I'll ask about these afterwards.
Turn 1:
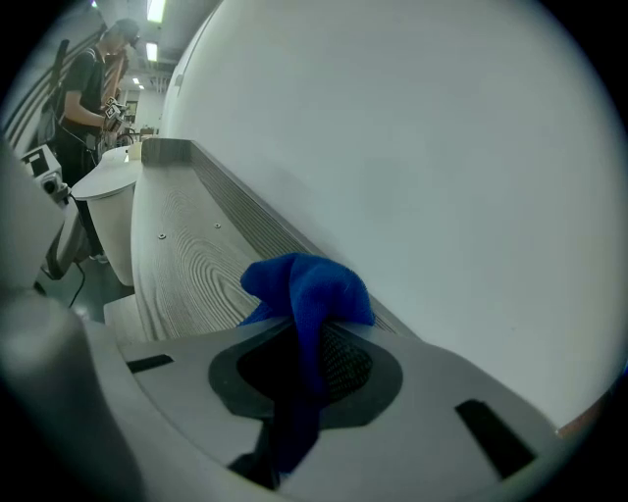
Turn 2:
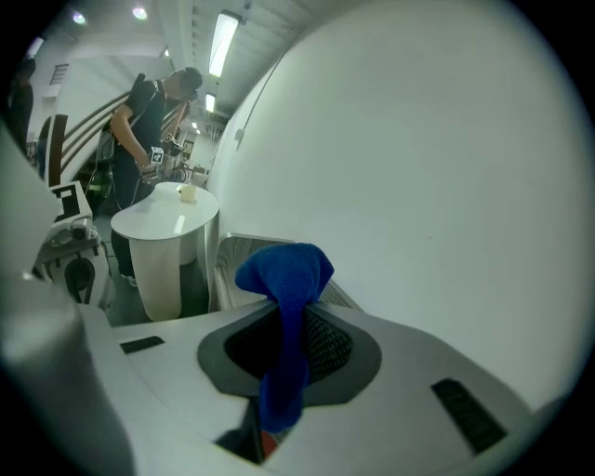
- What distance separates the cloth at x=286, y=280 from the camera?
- The camera is 4.0in from the cloth at x=286, y=280.
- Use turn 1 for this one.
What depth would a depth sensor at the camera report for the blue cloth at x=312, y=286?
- Maybe 3.9in.
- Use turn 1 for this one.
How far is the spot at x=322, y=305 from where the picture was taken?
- About 3.8in from the camera.
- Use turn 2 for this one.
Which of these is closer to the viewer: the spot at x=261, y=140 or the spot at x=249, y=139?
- The spot at x=261, y=140 is in front.
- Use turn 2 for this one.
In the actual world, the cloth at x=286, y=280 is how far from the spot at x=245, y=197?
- Around 21.3in, point to point.
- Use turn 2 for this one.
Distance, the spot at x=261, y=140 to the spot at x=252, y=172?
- 5.9in
